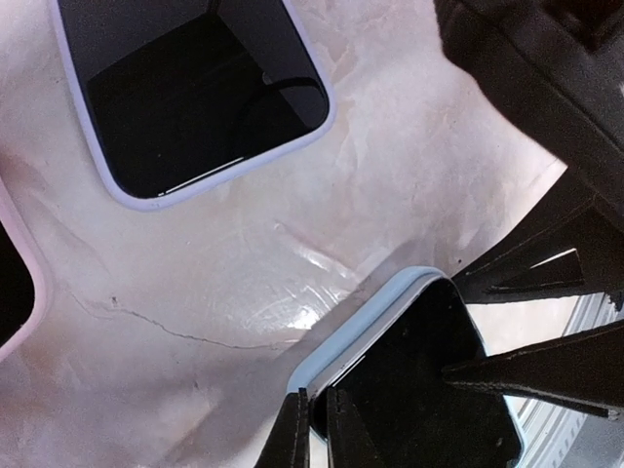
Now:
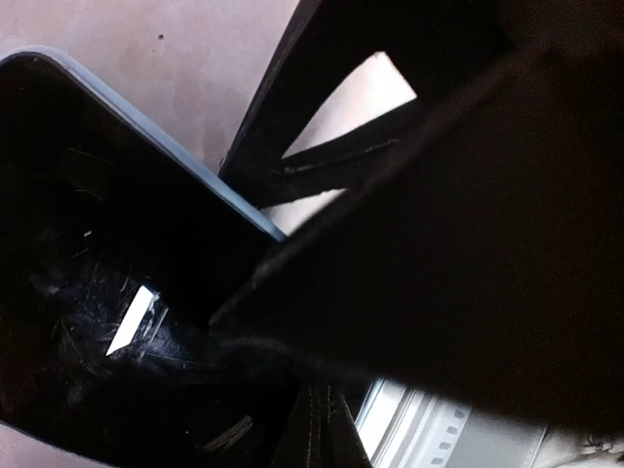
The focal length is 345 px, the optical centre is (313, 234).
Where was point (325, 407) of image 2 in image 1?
on the gripper
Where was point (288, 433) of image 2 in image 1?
on the gripper
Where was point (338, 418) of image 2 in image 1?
on the gripper
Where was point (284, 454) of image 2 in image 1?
on the gripper
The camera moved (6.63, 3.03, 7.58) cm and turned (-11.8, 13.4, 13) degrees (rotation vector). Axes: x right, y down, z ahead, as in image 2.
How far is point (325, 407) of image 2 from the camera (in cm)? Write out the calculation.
Match in image 1: it moves with the camera, so can't triangulate
Estimated depth ~ 8.2 cm
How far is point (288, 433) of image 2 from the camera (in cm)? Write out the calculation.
Match in image 1: it moves with the camera, so can't triangulate
Estimated depth ~ 7.1 cm
